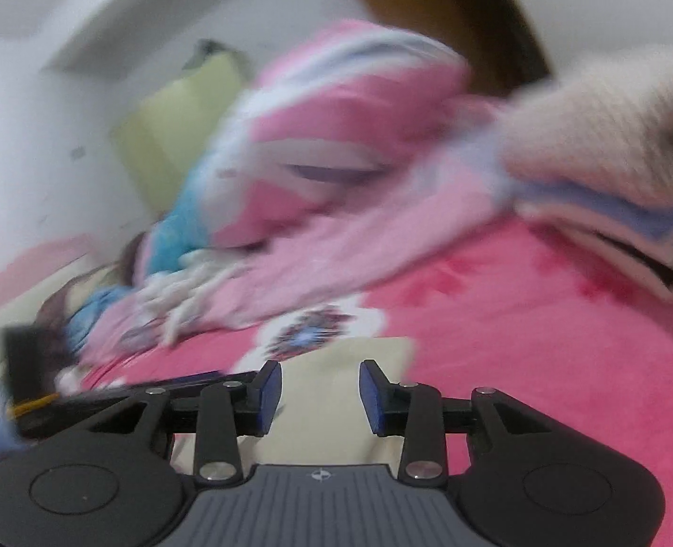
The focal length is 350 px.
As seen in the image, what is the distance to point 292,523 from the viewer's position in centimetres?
4.2

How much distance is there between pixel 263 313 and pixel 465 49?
2390 mm

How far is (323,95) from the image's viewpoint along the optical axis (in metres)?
0.570

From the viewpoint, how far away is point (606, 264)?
286mm

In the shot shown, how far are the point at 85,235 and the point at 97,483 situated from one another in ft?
6.640

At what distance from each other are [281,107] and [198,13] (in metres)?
2.475

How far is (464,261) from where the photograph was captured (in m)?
0.458

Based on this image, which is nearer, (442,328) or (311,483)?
(311,483)

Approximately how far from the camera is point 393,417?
0.089 metres

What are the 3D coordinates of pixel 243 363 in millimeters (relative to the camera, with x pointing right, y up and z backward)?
(-141, -137, -514)

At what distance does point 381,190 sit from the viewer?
0.653m

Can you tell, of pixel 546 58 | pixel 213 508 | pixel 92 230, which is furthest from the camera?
pixel 92 230

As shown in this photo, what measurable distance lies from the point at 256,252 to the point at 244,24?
7.617ft

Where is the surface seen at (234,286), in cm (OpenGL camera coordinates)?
(-21.1, -2.7, -71.5)

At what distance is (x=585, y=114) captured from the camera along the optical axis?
183mm

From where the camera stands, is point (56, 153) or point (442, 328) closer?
point (442, 328)

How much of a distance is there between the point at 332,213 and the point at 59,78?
249.0 cm

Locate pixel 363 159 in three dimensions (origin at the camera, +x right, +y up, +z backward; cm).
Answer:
(5.2, 21.2, -63.6)

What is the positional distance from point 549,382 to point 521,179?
21.1 centimetres

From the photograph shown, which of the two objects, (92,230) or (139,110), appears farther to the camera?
(139,110)

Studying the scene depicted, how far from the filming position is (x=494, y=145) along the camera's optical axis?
1.755 feet

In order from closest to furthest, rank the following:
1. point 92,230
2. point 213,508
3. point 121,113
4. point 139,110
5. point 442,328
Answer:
point 213,508 → point 442,328 → point 92,230 → point 139,110 → point 121,113

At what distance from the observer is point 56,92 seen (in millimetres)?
1582
